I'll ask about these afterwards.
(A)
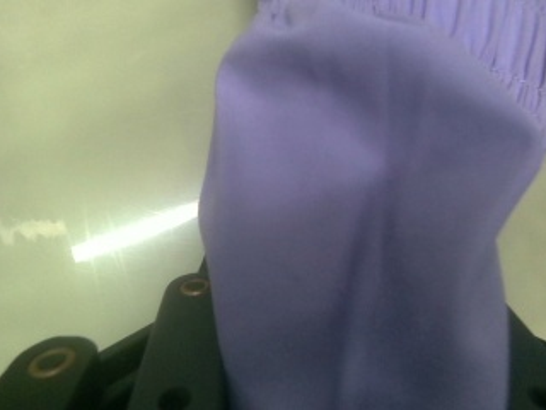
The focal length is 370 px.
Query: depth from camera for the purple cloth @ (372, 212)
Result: Roughly 0.066 m
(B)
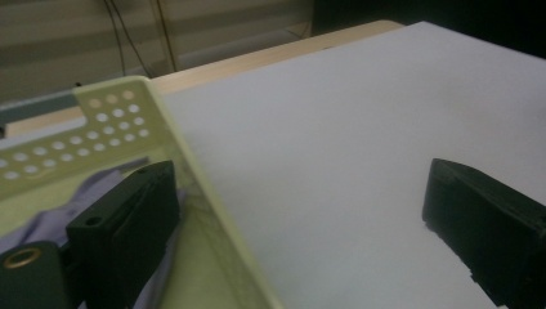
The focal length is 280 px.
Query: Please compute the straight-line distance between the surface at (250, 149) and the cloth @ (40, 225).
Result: Roughly 0.194 m
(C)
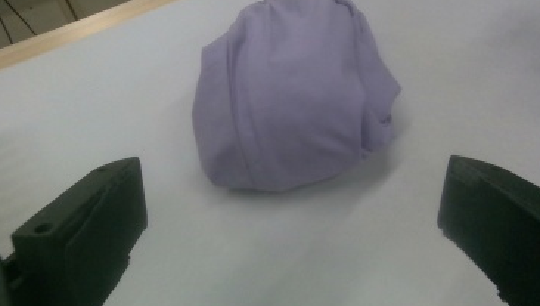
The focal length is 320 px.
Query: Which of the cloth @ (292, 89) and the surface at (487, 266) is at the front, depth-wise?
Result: The surface at (487, 266)
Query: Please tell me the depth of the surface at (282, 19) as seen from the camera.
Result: Roughly 0.217 m
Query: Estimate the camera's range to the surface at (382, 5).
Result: Roughly 0.361 m
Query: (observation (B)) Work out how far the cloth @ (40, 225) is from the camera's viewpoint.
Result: Roughly 0.176 m
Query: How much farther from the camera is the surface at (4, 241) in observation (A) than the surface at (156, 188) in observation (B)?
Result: 0.038 m
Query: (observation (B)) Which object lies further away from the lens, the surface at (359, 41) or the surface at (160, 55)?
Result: The surface at (160, 55)
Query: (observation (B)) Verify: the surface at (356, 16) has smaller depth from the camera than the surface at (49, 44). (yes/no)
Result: No
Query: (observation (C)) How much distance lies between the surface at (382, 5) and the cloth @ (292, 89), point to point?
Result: Roughly 0.253 m
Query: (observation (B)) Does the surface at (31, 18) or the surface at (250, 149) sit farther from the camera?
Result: The surface at (31, 18)
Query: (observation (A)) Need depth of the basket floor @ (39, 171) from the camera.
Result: Roughly 0.119 m
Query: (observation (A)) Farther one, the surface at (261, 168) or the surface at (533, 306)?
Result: The surface at (533, 306)
